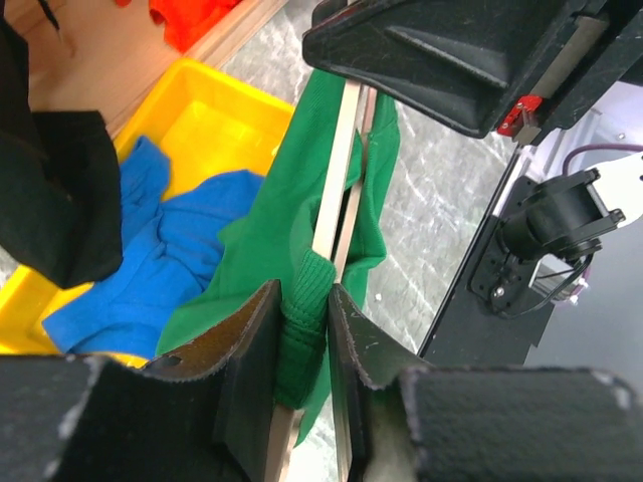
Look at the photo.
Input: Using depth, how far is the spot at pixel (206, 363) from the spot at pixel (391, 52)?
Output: 12.4 cm
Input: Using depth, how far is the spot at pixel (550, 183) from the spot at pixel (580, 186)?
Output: 3.5 cm
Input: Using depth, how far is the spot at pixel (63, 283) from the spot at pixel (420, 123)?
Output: 48.6 cm
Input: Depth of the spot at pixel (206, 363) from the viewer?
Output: 7.5 cm
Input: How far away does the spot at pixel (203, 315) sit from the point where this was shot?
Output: 35.4 cm
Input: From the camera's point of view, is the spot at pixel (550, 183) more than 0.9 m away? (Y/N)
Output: N
